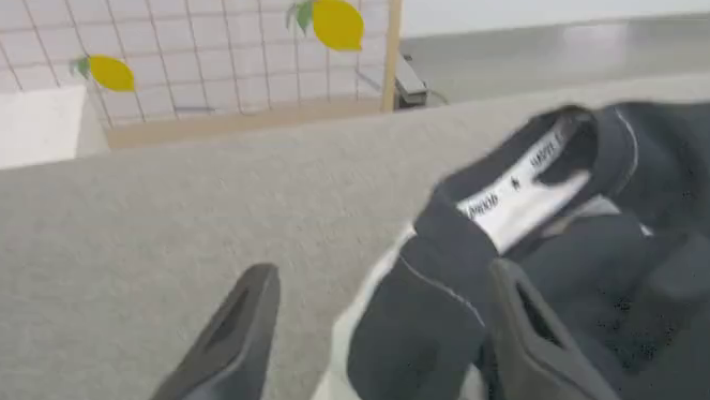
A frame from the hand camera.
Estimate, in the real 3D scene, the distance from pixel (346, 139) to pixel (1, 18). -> 57.1cm
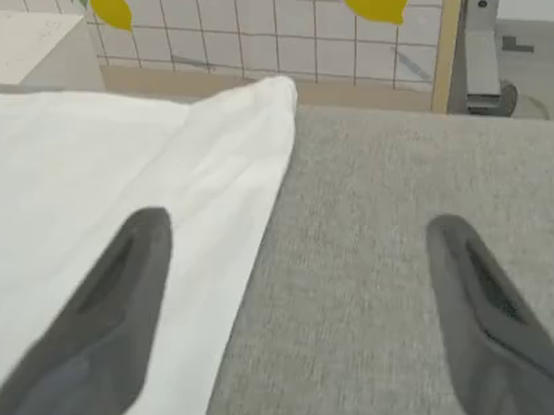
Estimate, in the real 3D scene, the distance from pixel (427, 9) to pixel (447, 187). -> 49.5cm
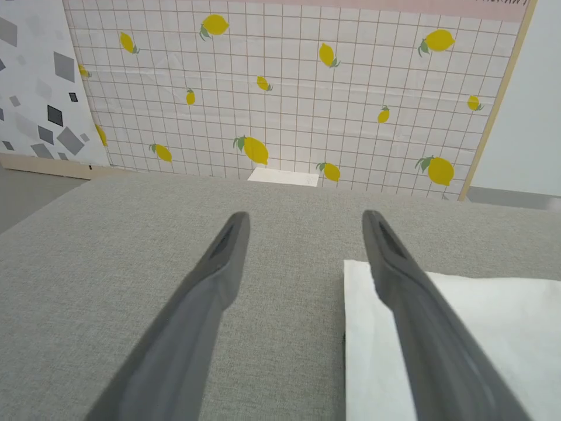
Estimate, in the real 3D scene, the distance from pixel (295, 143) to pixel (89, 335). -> 75.1cm
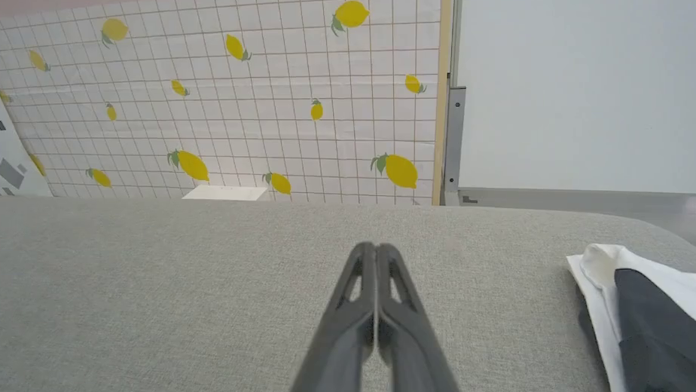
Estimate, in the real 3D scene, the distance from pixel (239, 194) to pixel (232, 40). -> 37.1cm
